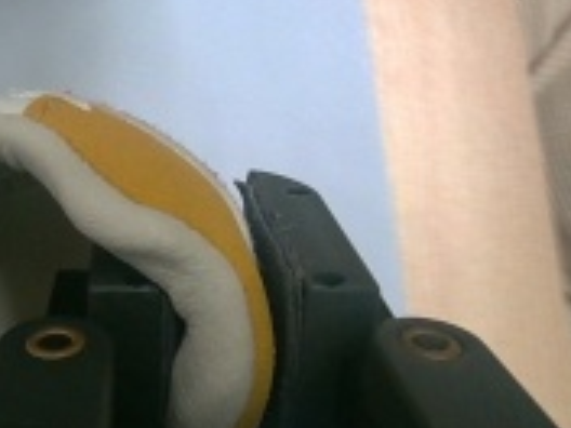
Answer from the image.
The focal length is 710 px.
As seen in the photo, which lies farther from the camera: the spot at pixel column 186, row 196 or the spot at pixel column 11, row 215?
=> The spot at pixel column 11, row 215.
Between the spot at pixel column 167, row 108 and the spot at pixel column 566, row 79, how much farther out is the latter (centimetres)?
=> 10.2 cm.
So which is further, the spot at pixel column 267, row 209 or the spot at pixel column 206, row 416?
=> The spot at pixel column 267, row 209.
Find the depth of the spot at pixel column 241, row 312. Give it in centimetres.
=> 8.0 cm.
